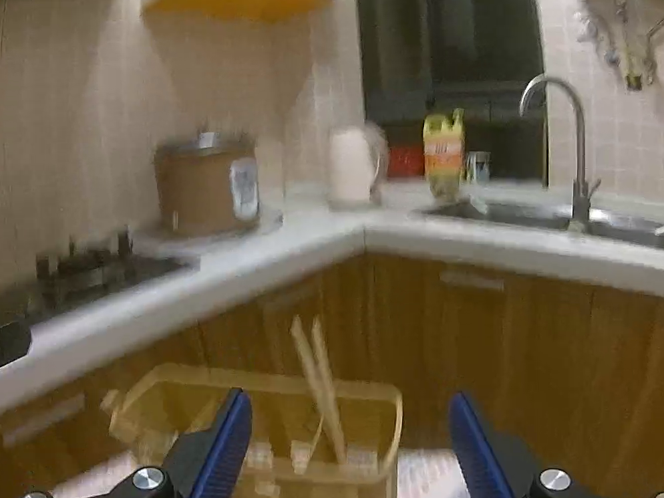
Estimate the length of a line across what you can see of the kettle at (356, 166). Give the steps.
True size ≈ 16.8 cm
Opposite edges: (327, 166), (385, 166)
Apparent size = 385 - 327 = 58 px
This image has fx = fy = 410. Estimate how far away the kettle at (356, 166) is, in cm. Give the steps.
Distance from the camera = focal length · true size / apparent size = 410 · 16.8 / 58 = 118.8 cm
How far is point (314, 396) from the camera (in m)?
0.26
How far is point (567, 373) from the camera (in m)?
0.76
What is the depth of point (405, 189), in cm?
142.7
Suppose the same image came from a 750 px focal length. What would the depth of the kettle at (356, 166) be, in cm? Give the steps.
Distance from the camera = focal length · true size / apparent size = 750 · 16.8 / 58 = 217.2 cm
